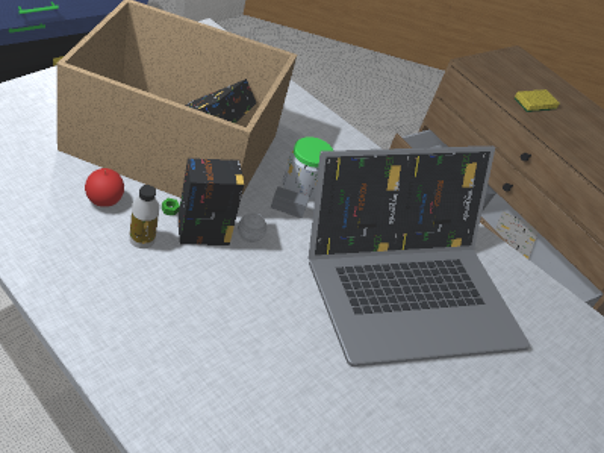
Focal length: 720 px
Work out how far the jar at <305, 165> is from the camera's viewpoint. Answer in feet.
I'd estimate 4.9 ft.
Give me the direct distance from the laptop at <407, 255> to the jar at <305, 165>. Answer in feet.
That's roughly 0.9 ft.
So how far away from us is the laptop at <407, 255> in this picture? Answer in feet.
It's about 4.9 ft away.
